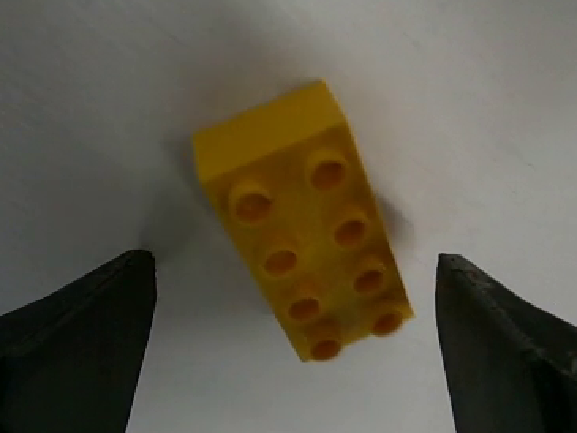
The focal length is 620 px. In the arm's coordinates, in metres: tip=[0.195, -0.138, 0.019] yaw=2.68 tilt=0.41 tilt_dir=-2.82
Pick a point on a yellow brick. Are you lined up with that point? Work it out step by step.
Yellow brick: pixel (302, 220)
Where the gripper would land: (291, 266)
Offset right in the picture ~ 0.000 m
Offset up in the picture ~ 0.020 m
Picture right, in the arm's axes = (cos(yaw), sin(yaw)) = (cos(2.68), sin(2.68)) = (-0.895, 0.445)
Picture up, in the arm's axes = (-sin(yaw), cos(yaw)) = (-0.445, -0.895)
Move = offset right * picture right + offset up * picture up = 0.000 * (-0.895, 0.445) + 0.020 * (-0.445, -0.895) = (-0.009, -0.018) m
New position = tip + move = (0.195, -0.138) + (-0.009, -0.018) = (0.186, -0.156) m
Distance to move = sqrt((-0.009)**2 + (-0.018)**2) = 0.02012 m
Lined up (within 0.02 m)? 0.02012 >= 0.02, so no
